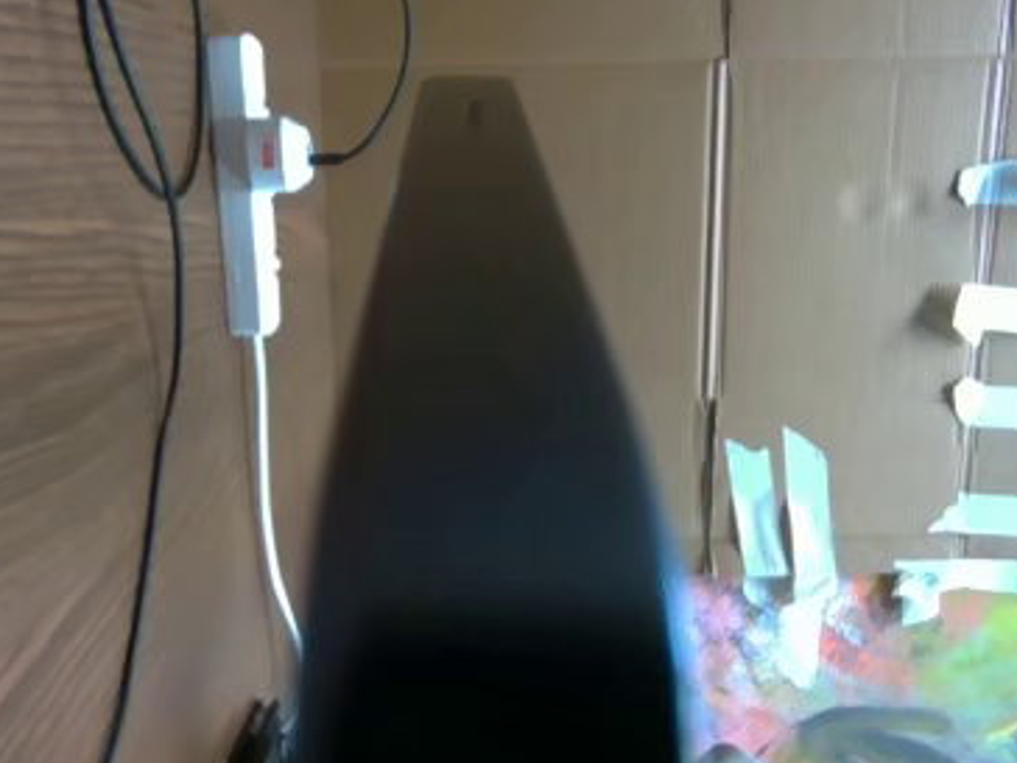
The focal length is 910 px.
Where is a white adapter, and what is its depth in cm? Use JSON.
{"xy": [258, 141], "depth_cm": 59.8}
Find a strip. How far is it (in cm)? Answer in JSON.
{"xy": [996, 311], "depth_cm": 103.5}
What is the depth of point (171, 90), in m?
0.53
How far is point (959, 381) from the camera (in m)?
1.05
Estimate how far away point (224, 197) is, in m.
0.62
